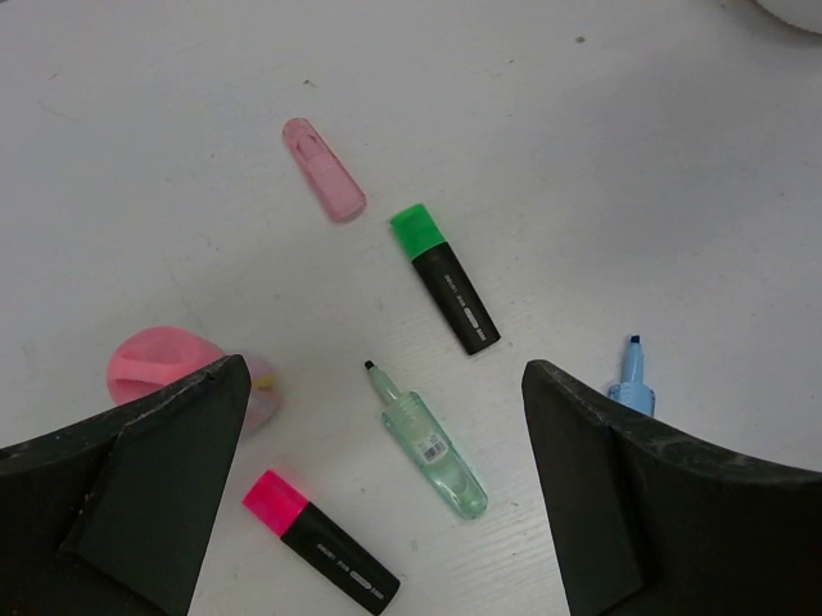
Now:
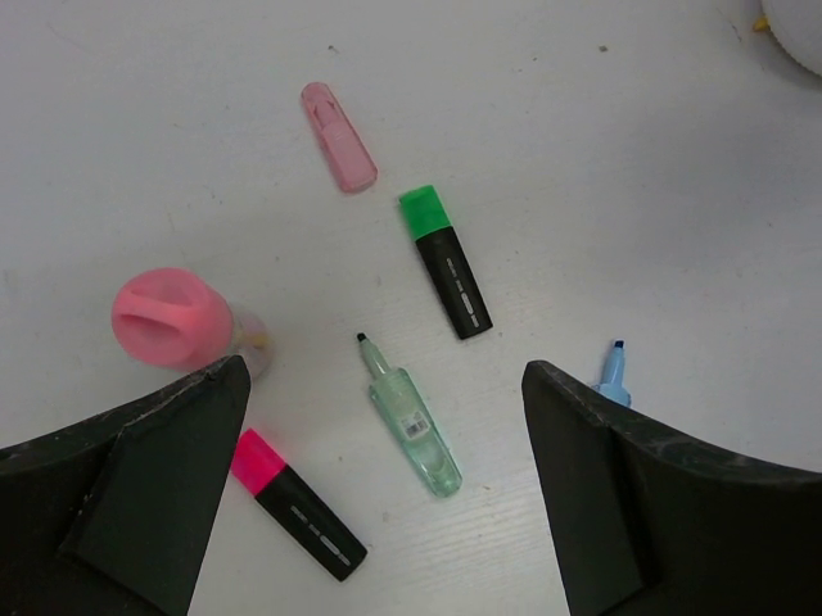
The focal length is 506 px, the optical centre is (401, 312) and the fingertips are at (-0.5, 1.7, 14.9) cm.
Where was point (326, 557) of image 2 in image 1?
[359, 592]
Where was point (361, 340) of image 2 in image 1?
[369, 368]
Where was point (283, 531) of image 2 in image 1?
[313, 569]
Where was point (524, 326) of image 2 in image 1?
[534, 333]
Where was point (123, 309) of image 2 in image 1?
[116, 375]
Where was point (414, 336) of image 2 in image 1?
[422, 357]
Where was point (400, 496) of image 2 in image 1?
[426, 521]
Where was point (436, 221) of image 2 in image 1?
[429, 238]
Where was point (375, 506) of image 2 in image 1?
[403, 534]
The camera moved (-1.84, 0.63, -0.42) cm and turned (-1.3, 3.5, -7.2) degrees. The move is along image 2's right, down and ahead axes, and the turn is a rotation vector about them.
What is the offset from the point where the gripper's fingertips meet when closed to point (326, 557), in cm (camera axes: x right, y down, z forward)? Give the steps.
Same point in image 1: (359, 592)
Lens distortion: small
With the camera's turn undone = (359, 592) rotated by (1.3, -3.5, 7.2) degrees = (294, 570)
Parallax in x = 294 − 326 = -32 px
Pixels from centre = 294 − 401 = -107 px
Depth = (focal length × move right − pixels from centre × move ahead) / parallax = (506 × (-1.84) − (-107) × (-0.42)) / (-32) = (-931.04 − 44.94) / (-32) = -975.98 / (-32) = 30.5 cm
Right of the camera = (x − centre x) × depth / focal length = (326 − 401) × 30.5 / 506 = -4.5 cm
Down from the camera = (y − centre y) × depth / focal length = (557 − 312) × 30.5 / 506 = 14.8 cm
Offset = (right, down, depth) − fingertips = (-4.5, 14.8, 30.5) − (-0.5, 1.7, 14.9) = (-4.0, 13.1, 15.6) cm
Between the fingers? no
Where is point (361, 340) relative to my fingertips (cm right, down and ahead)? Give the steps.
Same point in image 1: (369, 368)
Lens distortion: small
With the camera's turn undone = (369, 368) rotated by (1.3, -3.5, 7.2) degrees = (332, 350)
Parallax in x = 332 − 361 = -29 px
Pixels from centre = 332 − 401 = -69 px
Depth = (focal length × move right − pixels from centre × move ahead) / parallax = (506 × (-1.84) − (-69) × (-0.42)) / (-29) = (-931.04 − 28.98) / (-29) = -960.02 / (-29) = 33.1 cm
Right of the camera = (x − centre x) × depth / focal length = (361 − 401) × 33.1 / 506 = -2.6 cm
Down from the camera = (y − centre y) × depth / focal length = (340 − 312) × 33.1 / 506 = 1.8 cm
Offset = (right, down, depth) − fingertips = (-2.6, 1.8, 33.1) − (-0.5, 1.7, 14.9) = (-2.1, 0.1, 18.2) cm
Between the fingers? no
